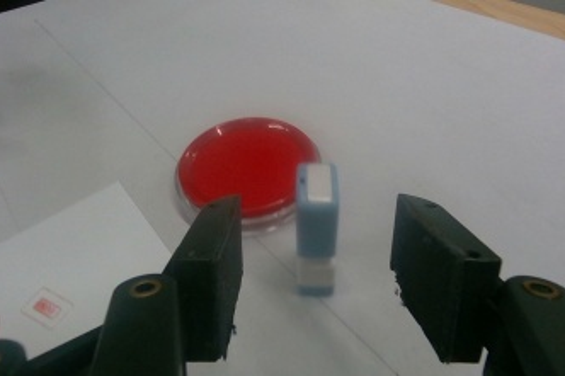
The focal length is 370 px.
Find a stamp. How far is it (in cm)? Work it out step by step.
Location: (317, 230)
Edges: (296, 230), (336, 230)
Apparent span = 336 - 296 = 40 px
Real span ~ 1.4 cm
Distance = focal length * real span / apparent span = 370 * 1.4 / 40 = 12.9 cm
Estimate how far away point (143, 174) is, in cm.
22.4
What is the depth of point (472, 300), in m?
0.071
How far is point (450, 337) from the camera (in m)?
0.073
